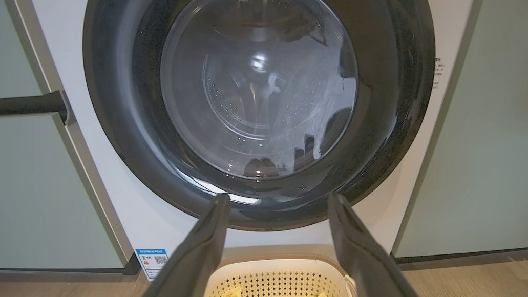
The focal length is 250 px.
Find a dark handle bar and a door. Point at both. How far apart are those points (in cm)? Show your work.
Dark handle bar: at (10, 105), depth ~ 37.2 cm
Door: at (394, 141), depth ~ 38.0 cm
Difference in the image plane ~ 59.7 cm
Depth difference = 38.0 - 37.2 = 0.8 cm
Total distance = sqrt(difference in the image plane**2 + depth difference**2) = sqrt(59.7**2 + 0.8**2) = 59.7 cm
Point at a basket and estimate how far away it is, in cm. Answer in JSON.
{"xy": [281, 280], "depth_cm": 55.3}
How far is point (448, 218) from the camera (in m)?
0.538
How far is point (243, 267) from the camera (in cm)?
53.1
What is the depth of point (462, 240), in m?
0.585
